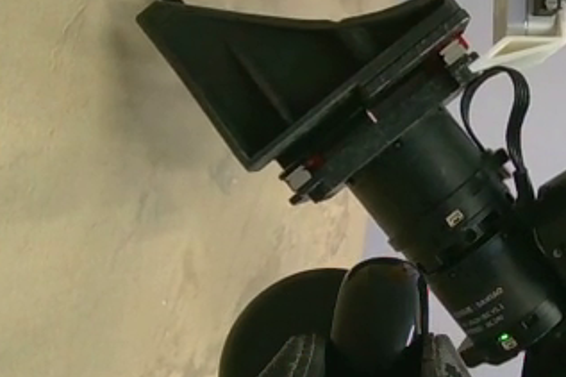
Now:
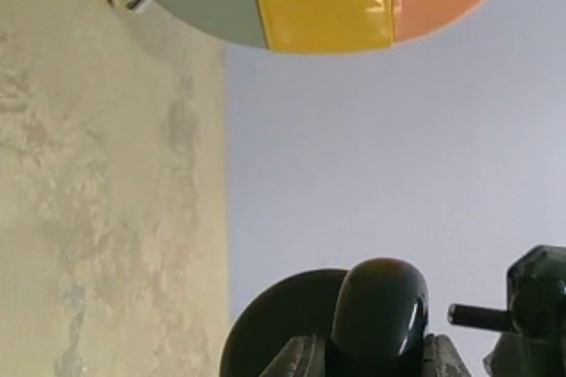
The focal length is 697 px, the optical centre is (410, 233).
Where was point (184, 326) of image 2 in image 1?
hidden
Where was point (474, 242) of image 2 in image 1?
out of view
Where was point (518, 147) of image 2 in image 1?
out of view
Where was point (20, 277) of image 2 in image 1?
hidden
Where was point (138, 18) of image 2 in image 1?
out of view
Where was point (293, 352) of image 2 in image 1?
on the gripper
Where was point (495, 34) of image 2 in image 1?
out of view
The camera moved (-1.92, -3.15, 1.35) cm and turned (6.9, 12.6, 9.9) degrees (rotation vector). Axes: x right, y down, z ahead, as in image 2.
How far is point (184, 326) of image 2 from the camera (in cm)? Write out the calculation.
In image 1: hidden, so can't triangulate
Depth ≈ 57.0 cm
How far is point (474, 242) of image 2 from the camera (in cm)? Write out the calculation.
In image 1: out of view, so can't triangulate
Depth ≈ 75.2 cm
